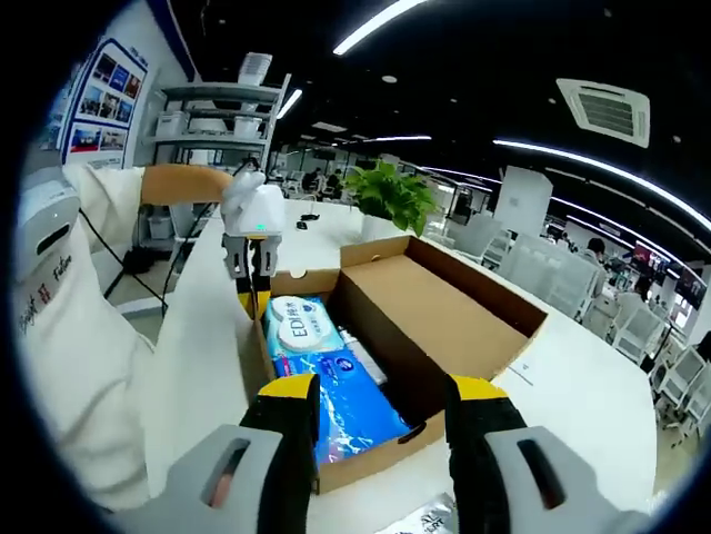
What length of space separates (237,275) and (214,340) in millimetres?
112

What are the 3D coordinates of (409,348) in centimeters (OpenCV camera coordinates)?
(4.0, 9.0, 26.1)

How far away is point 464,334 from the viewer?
0.881 ft

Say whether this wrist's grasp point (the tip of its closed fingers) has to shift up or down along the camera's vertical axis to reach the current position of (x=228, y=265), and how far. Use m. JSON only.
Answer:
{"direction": "up", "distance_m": 0.063}

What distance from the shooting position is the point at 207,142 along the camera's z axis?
177.4 centimetres

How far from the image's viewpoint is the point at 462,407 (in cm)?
7.6

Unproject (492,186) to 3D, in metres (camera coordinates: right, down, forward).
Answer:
(2.762, -1.987, 4.740)

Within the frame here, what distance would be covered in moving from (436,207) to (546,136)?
3.405 metres

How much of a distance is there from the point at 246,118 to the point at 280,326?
99.76 inches

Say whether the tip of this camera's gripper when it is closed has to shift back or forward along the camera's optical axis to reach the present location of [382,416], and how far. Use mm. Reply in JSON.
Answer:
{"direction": "forward", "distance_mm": 62}

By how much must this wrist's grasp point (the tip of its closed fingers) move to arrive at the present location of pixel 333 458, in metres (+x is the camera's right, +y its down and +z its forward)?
(-0.043, 0.090, 0.010)

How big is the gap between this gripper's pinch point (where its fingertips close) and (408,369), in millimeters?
148

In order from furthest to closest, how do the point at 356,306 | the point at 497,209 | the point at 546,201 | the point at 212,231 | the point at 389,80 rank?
the point at 497,209
the point at 546,201
the point at 389,80
the point at 212,231
the point at 356,306

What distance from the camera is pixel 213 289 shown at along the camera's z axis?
1.294 feet

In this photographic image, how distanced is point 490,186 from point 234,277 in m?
5.679

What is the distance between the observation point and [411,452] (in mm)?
184

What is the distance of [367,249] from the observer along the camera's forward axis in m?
0.422

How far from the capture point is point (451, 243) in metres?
2.077

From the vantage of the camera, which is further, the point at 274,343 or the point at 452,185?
the point at 452,185

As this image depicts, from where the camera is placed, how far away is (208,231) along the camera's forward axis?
676 millimetres

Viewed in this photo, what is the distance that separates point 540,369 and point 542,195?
540.4 centimetres

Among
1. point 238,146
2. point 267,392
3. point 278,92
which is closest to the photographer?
point 267,392

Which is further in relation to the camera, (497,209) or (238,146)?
(497,209)

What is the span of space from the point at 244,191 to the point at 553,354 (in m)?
0.700

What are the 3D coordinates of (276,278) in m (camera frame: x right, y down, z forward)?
(-0.153, 0.011, 0.342)

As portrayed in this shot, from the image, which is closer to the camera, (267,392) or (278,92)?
(267,392)

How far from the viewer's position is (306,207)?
148.3 cm
